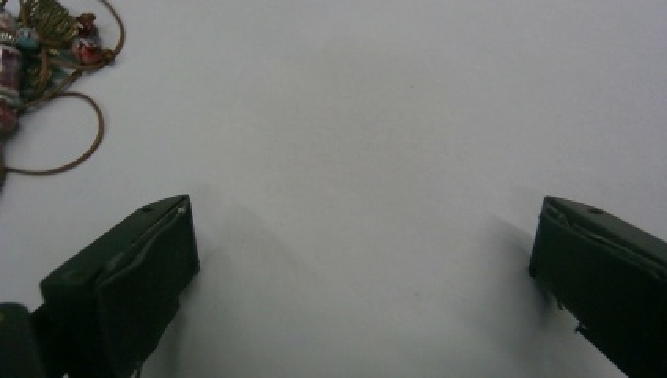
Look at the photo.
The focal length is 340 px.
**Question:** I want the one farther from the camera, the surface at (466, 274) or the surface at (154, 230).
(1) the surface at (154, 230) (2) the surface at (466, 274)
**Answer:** (2) the surface at (466, 274)

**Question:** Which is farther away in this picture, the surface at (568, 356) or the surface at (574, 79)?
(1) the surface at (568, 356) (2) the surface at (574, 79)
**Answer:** (2) the surface at (574, 79)

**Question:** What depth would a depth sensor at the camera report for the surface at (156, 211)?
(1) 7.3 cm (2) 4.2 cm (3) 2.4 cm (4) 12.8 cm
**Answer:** (1) 7.3 cm

